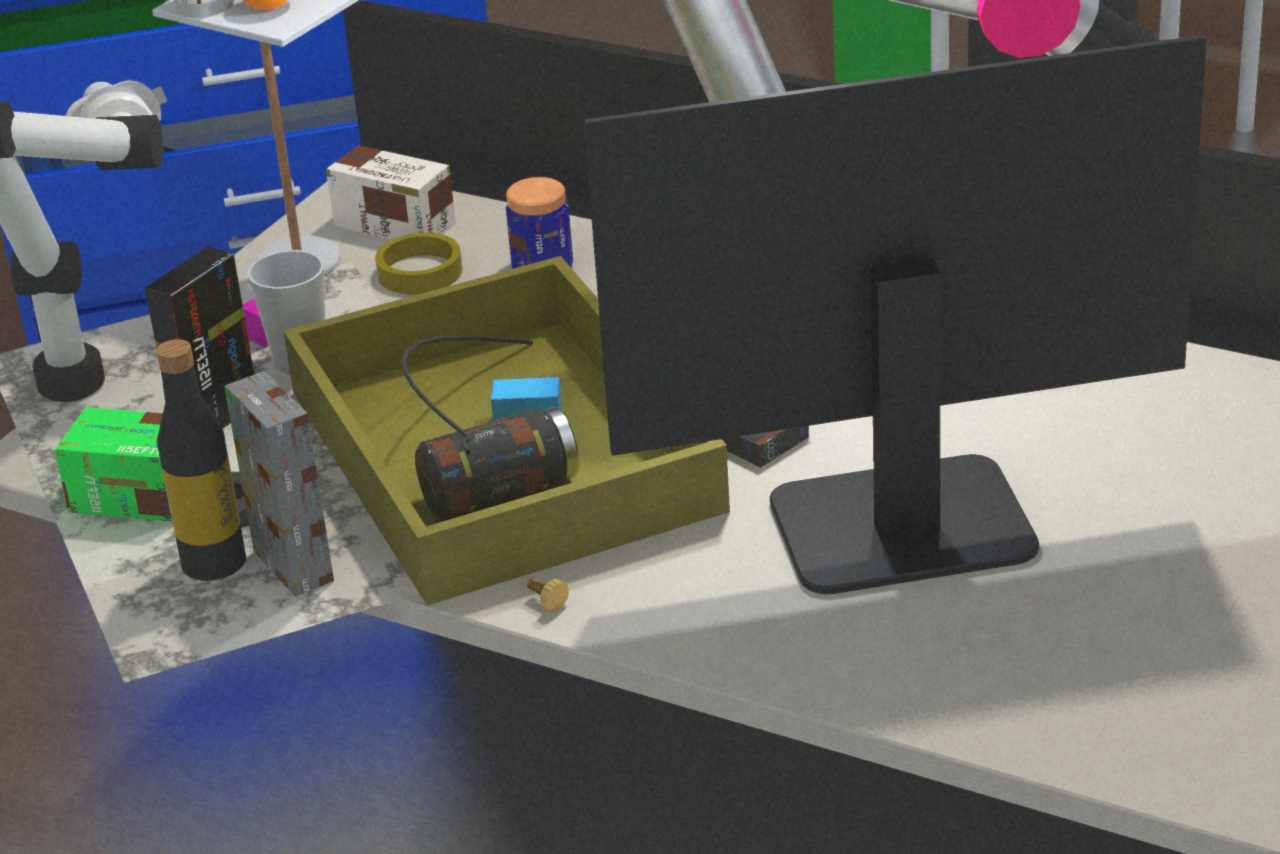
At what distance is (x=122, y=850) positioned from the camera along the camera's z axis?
298.2 cm

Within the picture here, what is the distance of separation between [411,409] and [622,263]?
483 mm

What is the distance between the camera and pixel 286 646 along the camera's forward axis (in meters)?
3.285

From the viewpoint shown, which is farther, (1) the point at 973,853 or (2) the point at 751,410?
(1) the point at 973,853

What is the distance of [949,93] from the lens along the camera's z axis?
211.4 centimetres

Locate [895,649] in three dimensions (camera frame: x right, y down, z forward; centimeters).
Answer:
(21.9, 19.1, 220.2)

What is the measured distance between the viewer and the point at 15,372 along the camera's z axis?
267.4cm

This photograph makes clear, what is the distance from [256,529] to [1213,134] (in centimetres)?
241.8

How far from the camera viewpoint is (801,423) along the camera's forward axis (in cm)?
226.5

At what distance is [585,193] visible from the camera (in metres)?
2.932

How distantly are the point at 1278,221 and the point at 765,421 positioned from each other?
2.023 feet

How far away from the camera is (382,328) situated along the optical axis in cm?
259.6

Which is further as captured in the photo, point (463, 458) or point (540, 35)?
point (540, 35)

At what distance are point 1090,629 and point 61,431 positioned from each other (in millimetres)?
1047

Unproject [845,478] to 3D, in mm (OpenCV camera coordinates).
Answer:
(192, 48, 2403)

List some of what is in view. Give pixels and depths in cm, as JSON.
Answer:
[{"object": "bottle", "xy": [196, 472], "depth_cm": 228.1}]

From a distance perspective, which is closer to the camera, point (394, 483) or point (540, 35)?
point (394, 483)

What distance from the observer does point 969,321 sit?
7.344ft
